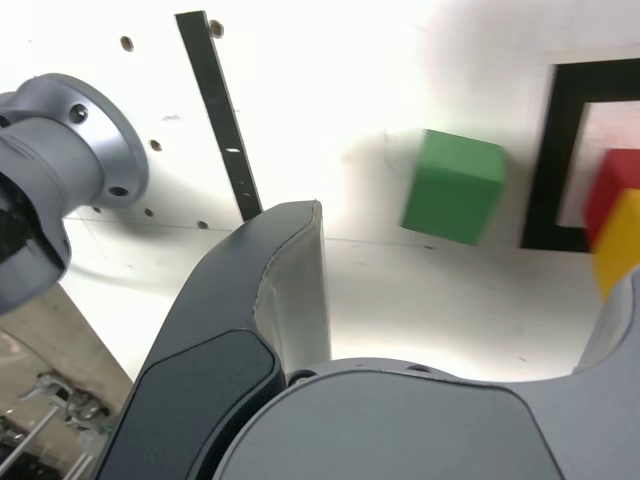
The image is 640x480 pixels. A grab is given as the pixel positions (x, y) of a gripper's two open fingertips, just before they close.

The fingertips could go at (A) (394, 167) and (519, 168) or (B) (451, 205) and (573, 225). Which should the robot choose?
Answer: A

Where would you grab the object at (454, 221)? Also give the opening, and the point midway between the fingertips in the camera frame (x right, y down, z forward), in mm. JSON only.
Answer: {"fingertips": [[394, 164], [513, 188]], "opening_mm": 64, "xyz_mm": [73, -35, 211]}

